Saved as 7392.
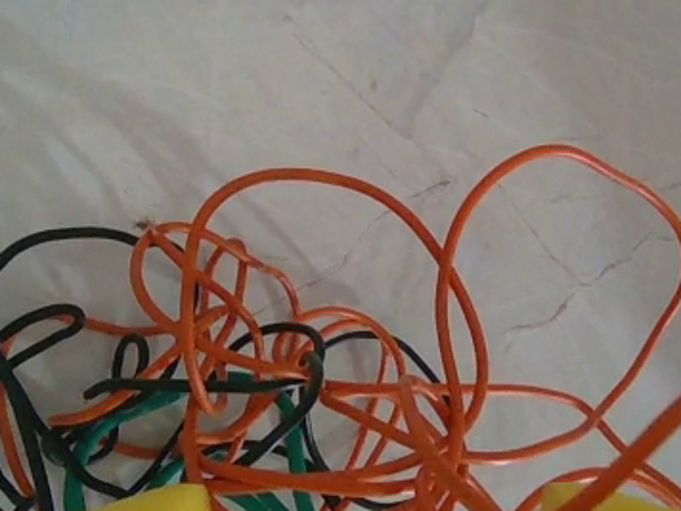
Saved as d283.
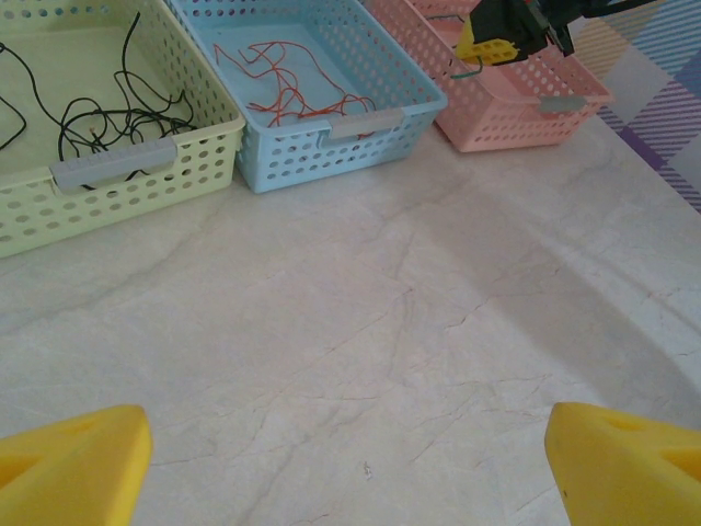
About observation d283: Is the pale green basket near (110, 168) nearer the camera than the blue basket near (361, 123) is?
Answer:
Yes
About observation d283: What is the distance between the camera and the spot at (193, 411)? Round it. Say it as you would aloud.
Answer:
Twenty-nine centimetres
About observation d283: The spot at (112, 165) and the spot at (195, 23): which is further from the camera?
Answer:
The spot at (195, 23)
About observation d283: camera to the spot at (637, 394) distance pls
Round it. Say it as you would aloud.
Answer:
Thirty-nine centimetres
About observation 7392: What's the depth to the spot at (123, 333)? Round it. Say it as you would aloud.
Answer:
Fifteen centimetres
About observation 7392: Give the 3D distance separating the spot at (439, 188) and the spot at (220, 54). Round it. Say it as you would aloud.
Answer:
Seven centimetres
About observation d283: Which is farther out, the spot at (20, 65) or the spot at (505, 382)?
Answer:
The spot at (20, 65)
